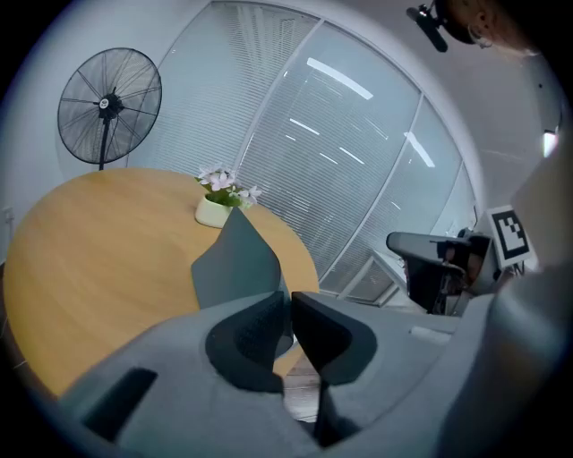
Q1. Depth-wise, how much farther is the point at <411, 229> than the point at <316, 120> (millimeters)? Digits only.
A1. 409

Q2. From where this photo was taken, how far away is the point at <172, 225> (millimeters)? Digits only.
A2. 301

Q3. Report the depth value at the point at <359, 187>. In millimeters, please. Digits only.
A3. 983

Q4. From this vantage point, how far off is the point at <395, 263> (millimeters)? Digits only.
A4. 1109

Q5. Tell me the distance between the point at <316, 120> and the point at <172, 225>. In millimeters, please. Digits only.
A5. 1008

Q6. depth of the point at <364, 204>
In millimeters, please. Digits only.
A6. 1042

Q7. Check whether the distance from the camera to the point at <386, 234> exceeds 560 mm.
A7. yes

